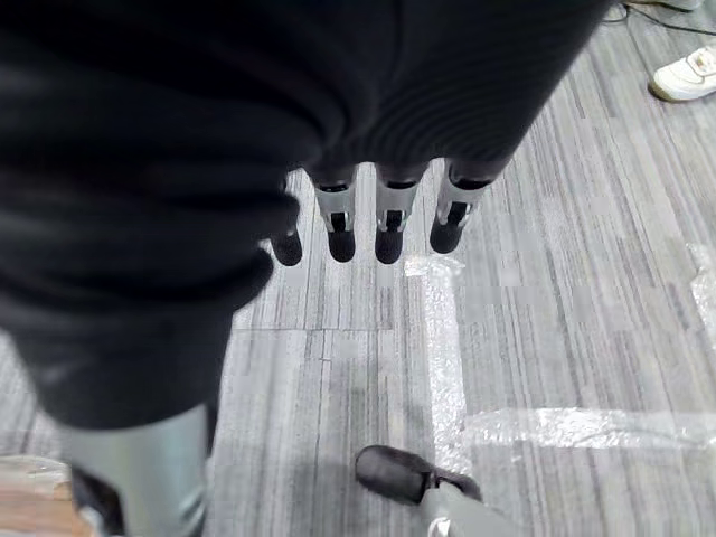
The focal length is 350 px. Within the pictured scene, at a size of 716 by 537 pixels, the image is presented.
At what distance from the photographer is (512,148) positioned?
8.8 centimetres

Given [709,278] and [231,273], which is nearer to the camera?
[231,273]

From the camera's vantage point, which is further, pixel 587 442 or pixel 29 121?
pixel 587 442

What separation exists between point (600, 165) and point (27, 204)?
39.04 inches

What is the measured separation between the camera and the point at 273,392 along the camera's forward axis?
0.60 m

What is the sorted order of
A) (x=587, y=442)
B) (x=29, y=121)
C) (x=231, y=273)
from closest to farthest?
(x=29, y=121)
(x=231, y=273)
(x=587, y=442)

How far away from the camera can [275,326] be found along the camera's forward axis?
0.65m

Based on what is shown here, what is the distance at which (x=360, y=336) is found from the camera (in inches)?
25.12

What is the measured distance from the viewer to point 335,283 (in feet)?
2.24

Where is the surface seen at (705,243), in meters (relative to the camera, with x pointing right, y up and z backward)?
(0.737, 0.085, -0.703)

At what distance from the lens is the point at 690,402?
1.954 feet

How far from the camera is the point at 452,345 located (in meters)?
0.63

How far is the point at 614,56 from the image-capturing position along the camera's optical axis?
36.06 inches

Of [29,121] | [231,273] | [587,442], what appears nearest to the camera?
[29,121]

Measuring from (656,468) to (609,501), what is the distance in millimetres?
101

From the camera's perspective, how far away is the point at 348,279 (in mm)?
686

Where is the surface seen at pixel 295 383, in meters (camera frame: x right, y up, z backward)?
(-0.078, -0.170, -0.610)

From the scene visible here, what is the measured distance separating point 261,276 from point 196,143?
28 mm

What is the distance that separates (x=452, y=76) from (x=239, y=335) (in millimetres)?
637

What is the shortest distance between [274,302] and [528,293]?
1.589ft

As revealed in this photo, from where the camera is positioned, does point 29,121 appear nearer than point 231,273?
Yes

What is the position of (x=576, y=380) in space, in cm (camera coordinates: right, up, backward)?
(40.9, -16.6, -61.2)

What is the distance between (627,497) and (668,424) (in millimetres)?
146
